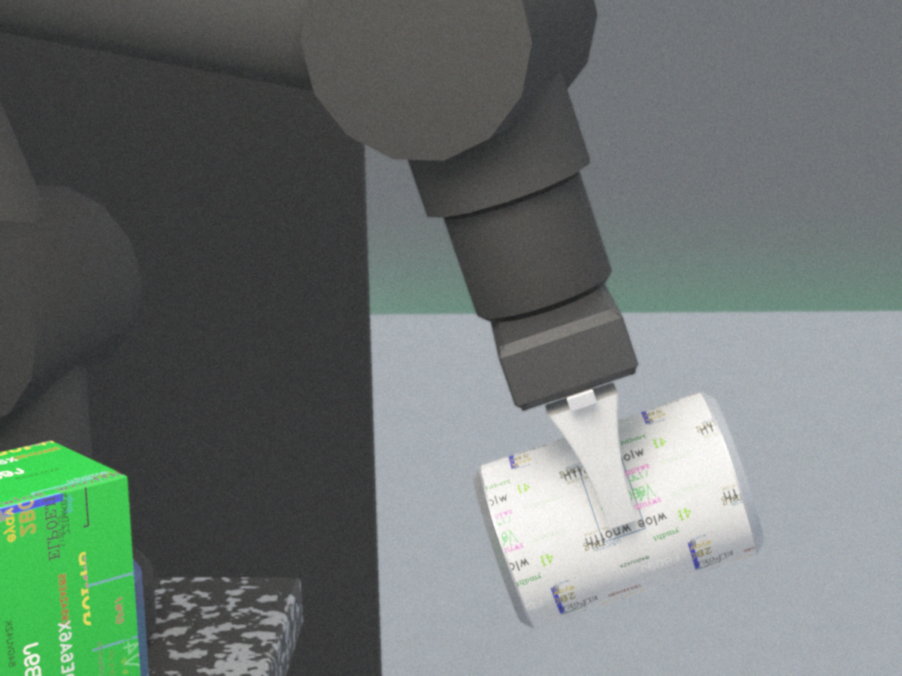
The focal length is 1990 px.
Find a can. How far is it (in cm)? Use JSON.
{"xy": [573, 531], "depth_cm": 82.9}
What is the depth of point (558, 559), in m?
0.831
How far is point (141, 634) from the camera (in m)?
0.837
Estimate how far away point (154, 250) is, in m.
1.311
